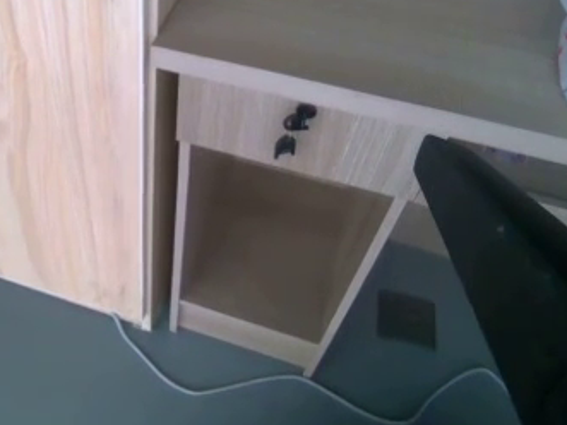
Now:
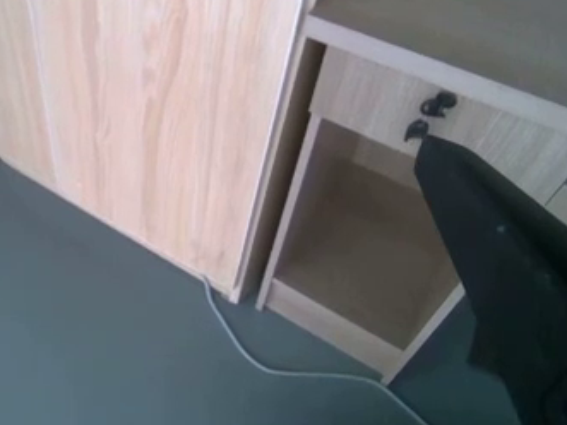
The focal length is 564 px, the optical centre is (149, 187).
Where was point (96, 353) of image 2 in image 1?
[13, 423]
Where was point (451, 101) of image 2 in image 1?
[311, 113]
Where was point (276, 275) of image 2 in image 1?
[182, 296]
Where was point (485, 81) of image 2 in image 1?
[339, 90]
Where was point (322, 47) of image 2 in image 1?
[174, 76]
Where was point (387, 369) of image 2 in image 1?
[307, 362]
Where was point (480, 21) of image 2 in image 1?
[323, 24]
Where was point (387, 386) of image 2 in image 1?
[311, 378]
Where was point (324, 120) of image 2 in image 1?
[193, 146]
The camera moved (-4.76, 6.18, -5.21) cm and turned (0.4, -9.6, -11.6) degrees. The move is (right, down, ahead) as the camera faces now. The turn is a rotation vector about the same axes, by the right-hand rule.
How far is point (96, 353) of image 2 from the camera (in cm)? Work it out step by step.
In image 1: (13, 423)
Lens distortion: small
Corrected for the turn = (13, 423) rotated by (-0.4, 9.6, 11.6) degrees = (66, 398)
Disparity in y = 398 - 353 = 45 px
Pixels from centre = 398 - 187 = 211 px
Depth = (focal length · move down - pixels from centre · move ahead) / disparity = (564 · 6.18 - 211 · (-5.21)) / 45 = (3485.52 - (-1099.31)) / 45 = 4584.83 / 45 = 101.9 cm
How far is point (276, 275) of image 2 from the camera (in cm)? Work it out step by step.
In image 1: (182, 296)
Lens distortion: small
Corrected for the turn = (182, 296) rotated by (-0.4, 9.6, 11.6) degrees = (254, 317)
Disparity in y = 317 - 275 = 42 px
Pixels from centre = 317 - 187 = 130 px
Depth = (focal length · move down - pixels from centre · move ahead) / disparity = (564 · 6.18 - 130 · (-5.21)) / 42 = (3485.52 - (-677.3)) / 42 = 4162.82 / 42 = 99.1 cm
